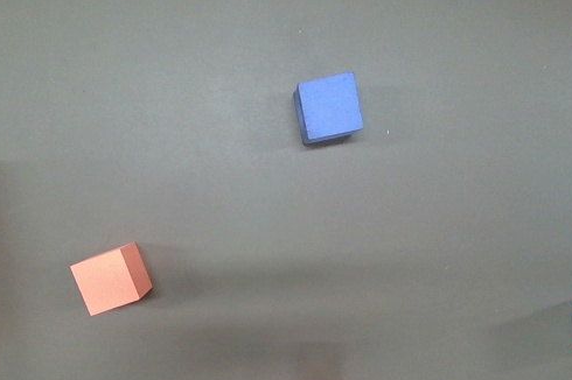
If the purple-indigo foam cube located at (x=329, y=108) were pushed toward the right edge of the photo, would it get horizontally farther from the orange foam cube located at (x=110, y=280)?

yes

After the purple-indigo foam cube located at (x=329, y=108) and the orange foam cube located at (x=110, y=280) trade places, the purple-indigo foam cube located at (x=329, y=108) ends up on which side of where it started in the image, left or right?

left

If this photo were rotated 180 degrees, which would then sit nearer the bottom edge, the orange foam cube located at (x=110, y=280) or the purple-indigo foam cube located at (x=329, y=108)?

the purple-indigo foam cube

